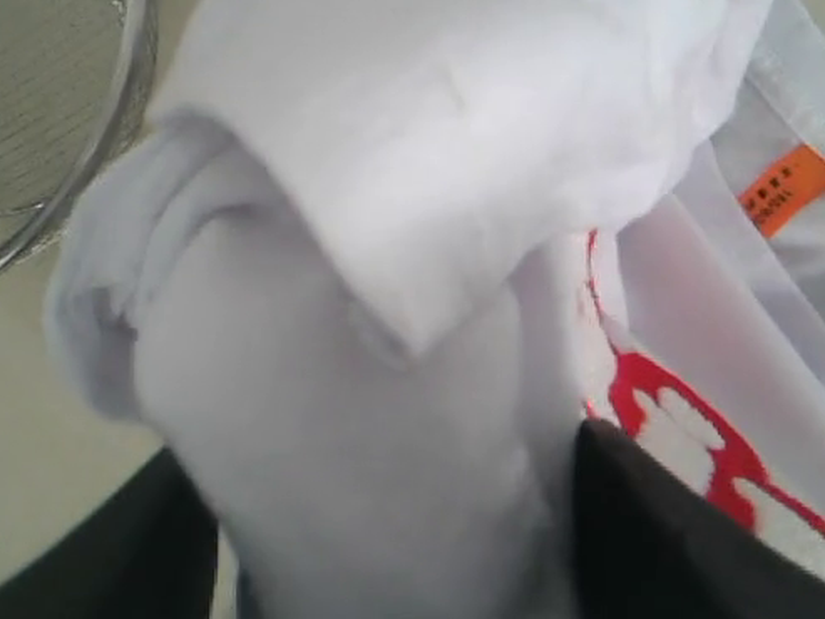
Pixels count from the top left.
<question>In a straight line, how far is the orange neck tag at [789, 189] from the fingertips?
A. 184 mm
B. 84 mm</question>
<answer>A</answer>
